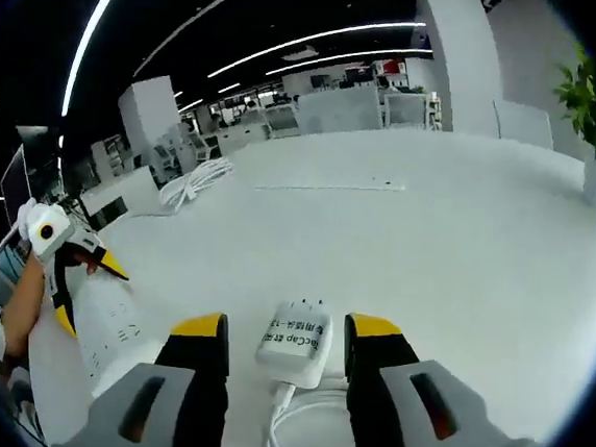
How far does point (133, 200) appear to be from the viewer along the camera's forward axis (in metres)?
1.602

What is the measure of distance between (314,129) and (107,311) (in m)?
1.154

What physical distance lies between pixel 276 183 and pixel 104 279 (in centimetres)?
34.3

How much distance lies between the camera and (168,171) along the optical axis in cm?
341.8

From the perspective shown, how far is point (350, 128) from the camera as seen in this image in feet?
3.320

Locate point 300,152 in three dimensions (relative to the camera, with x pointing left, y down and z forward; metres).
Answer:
(-0.009, -0.206, 0.622)

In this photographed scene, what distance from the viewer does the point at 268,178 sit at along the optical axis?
0.466m

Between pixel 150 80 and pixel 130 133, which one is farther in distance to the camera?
pixel 130 133

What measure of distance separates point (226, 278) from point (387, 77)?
553.0 centimetres

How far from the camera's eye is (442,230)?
0.688 ft

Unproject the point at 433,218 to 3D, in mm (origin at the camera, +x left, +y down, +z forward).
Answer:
(-165, -7, 232)

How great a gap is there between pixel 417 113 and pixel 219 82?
4.370 meters

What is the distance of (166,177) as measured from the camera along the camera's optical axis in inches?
135.66

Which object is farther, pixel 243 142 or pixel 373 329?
pixel 243 142

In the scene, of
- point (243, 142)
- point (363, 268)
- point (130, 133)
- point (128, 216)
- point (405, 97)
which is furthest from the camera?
point (130, 133)

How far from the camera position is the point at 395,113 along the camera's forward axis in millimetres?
1849

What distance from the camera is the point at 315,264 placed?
20.9 centimetres

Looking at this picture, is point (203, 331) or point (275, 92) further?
point (275, 92)

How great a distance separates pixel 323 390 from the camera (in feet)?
0.349

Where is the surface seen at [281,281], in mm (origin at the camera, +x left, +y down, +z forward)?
(14, 53, 197)

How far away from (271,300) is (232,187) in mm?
345

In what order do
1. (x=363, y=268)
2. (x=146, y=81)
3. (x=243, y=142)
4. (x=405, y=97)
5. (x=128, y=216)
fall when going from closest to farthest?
(x=363, y=268)
(x=128, y=216)
(x=405, y=97)
(x=243, y=142)
(x=146, y=81)

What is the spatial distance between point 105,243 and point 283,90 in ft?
15.768
